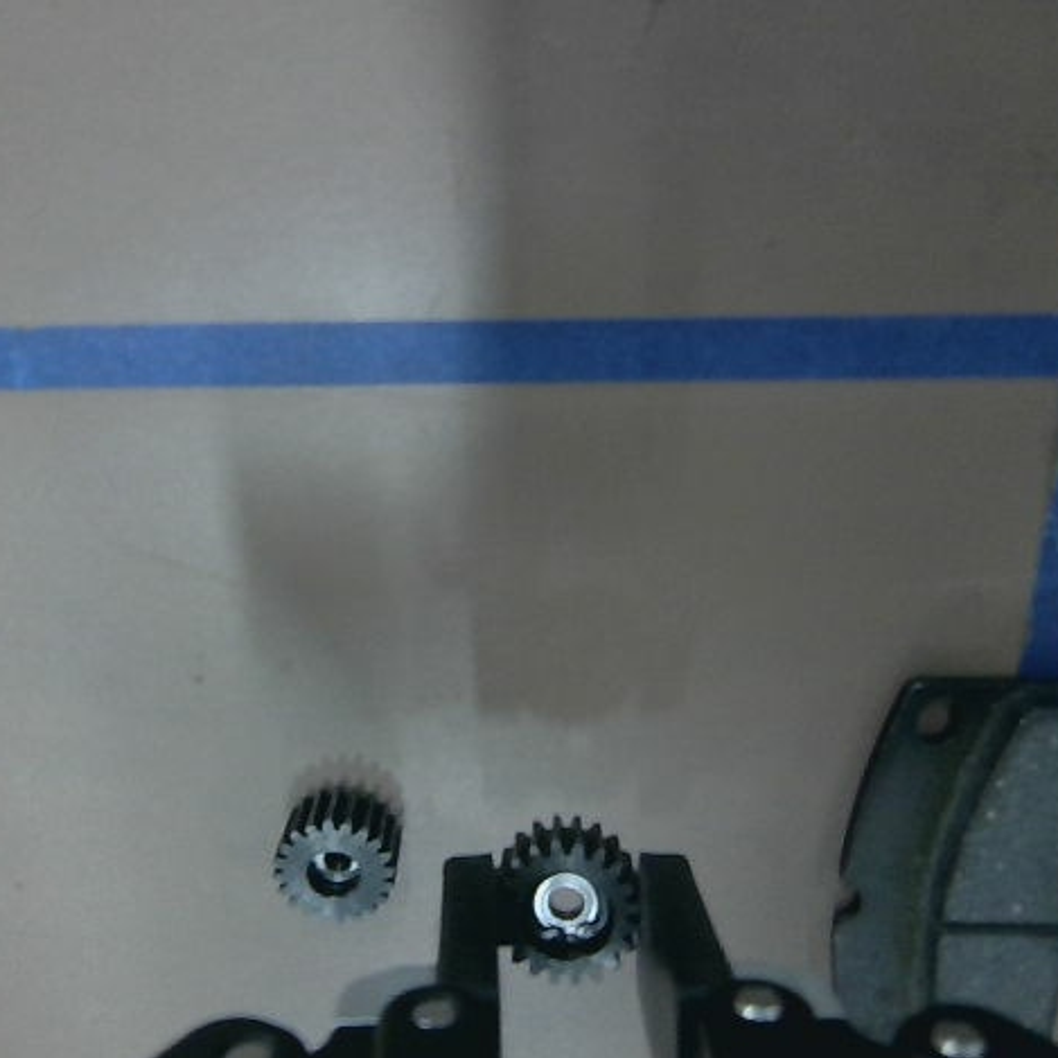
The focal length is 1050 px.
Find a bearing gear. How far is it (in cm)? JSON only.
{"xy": [334, 862], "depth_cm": 18.8}
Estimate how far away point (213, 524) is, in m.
0.174
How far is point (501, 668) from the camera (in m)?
0.182
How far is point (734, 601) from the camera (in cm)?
17.7
